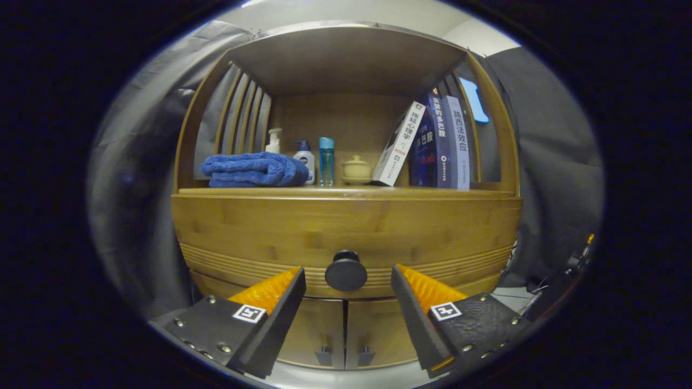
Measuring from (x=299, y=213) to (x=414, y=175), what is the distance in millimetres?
392

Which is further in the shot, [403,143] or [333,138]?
[333,138]

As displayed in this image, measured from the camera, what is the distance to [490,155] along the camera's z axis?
1.921ft

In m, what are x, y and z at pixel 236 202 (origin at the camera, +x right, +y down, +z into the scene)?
(-0.128, 0.001, 0.172)

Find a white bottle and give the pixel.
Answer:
(305, 159)

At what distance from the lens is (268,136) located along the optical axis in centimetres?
49.6

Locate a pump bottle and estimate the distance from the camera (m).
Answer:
(274, 141), 0.453 m

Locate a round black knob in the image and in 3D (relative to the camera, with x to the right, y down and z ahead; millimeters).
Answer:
(346, 272), at (-3, 72, 147)

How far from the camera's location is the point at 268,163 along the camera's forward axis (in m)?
0.239

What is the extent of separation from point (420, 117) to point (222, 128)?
0.449 metres

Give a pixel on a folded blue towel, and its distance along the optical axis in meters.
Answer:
[251, 170], 0.237 meters

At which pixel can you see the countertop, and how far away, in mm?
[346, 192], 180 mm

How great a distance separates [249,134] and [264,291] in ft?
1.523

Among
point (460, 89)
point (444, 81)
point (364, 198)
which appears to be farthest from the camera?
point (444, 81)

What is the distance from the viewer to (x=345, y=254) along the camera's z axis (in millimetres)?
174

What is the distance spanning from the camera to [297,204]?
0.175 metres

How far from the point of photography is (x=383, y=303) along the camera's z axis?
0.607 feet

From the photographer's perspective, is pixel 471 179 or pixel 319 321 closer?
pixel 319 321

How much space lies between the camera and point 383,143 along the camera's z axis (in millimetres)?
529

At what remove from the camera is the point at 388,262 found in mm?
184

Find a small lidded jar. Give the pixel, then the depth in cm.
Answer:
(357,169), 43.0 cm

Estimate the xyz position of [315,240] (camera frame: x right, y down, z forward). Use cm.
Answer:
(-3.5, 4.7, 18.0)

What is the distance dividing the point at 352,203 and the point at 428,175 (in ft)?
0.959
